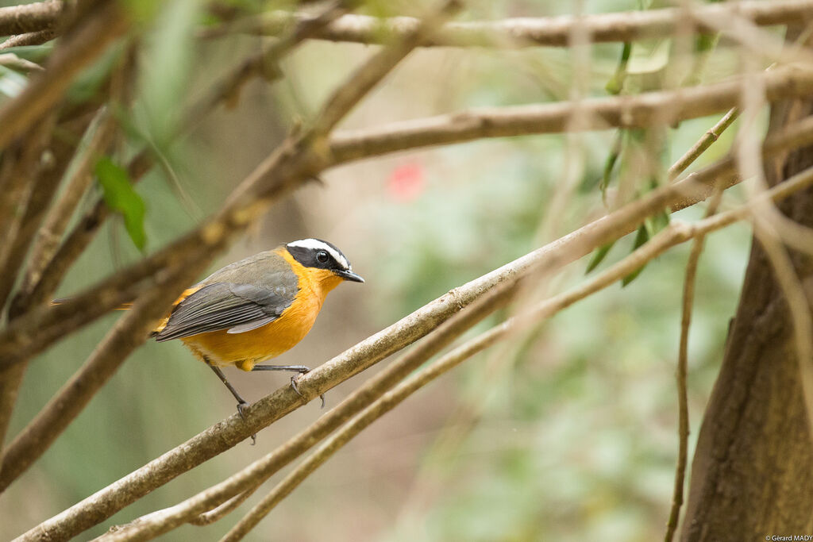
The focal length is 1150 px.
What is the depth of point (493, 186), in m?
0.648
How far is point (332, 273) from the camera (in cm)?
61.2
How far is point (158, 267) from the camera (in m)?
0.301
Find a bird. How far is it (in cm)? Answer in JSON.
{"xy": [257, 308], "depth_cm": 57.4}
